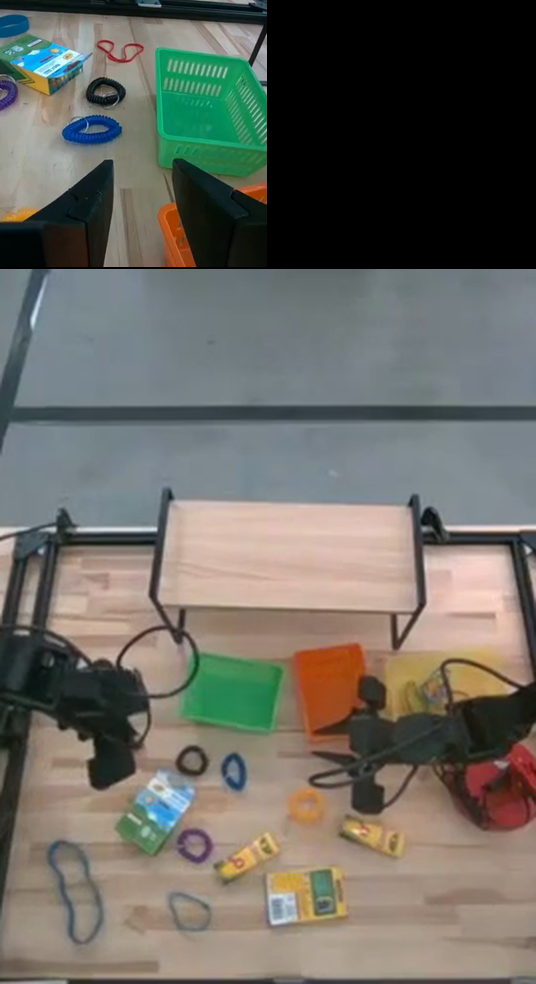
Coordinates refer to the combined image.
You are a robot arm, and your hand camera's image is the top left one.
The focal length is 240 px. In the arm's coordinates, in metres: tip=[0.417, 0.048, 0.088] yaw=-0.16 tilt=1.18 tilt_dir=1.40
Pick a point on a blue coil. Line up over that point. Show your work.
Blue coil: pixel (91, 129)
Spot straight below the gripper: (134, 256)
Error right in the picture: about -0.045 m
Error up in the picture: about 0.126 m
Picture right, in the arm's axes = (cos(yaw), sin(yaw)) = (cos(-0.16), sin(-0.16)) = (0.987, -0.159)
Picture up, in the arm's axes = (-sin(yaw), cos(yaw)) = (0.159, 0.987)
Move = error right * picture right + error up * picture up = -0.045 * (0.987, -0.159) + 0.126 * (0.159, 0.987) = (-0.024, 0.132) m
Goal = tip + move = (0.417, 0.048) + (-0.024, 0.132) = (0.393, 0.180) m
Distance to move = sqrt((-0.024)^2 + 0.132^2) = 0.134 m
Lined up to begin with (within 0.02 m)? 0.134 >= 0.02, so no
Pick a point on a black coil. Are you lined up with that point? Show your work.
Black coil: pixel (105, 92)
Spot straight below the gripper: (134, 256)
Error right in the picture: about -0.035 m
Error up in the picture: about 0.197 m
Picture right, in the arm's axes = (cos(yaw), sin(yaw)) = (cos(-0.16), sin(-0.16)) = (0.987, -0.159)
Picture up, in the arm's axes = (-sin(yaw), cos(yaw)) = (0.159, 0.987)
Move = error right * picture right + error up * picture up = -0.035 * (0.987, -0.159) + 0.197 * (0.159, 0.987) = (-0.003, 0.200) m
Goal = tip + move = (0.417, 0.048) + (-0.003, 0.200) = (0.414, 0.248) m
Distance to move = sqrt((-0.003)^2 + 0.200^2) = 0.200 m
Lined up (within 0.02 m)? 0.200 >= 0.02, so no
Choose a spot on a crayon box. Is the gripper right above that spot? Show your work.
Crayon box: pixel (39, 62)
Spot straight below the gripper: (134, 256)
Error right in the picture: about -0.117 m
Error up in the picture: about 0.209 m
Picture right, in the arm's axes = (cos(yaw), sin(yaw)) = (cos(-0.16), sin(-0.16)) = (0.987, -0.159)
Picture up, in the arm's axes = (-sin(yaw), cos(yaw)) = (0.159, 0.987)
Move = error right * picture right + error up * picture up = -0.117 * (0.987, -0.159) + 0.209 * (0.159, 0.987) = (-0.082, 0.225) m
Goal = tip + move = (0.417, 0.048) + (-0.082, 0.225) = (0.335, 0.273) m
Distance to move = sqrt((-0.082)^2 + 0.225^2) = 0.239 m
Lined up (within 0.02 m)? 0.239 >= 0.02, so no
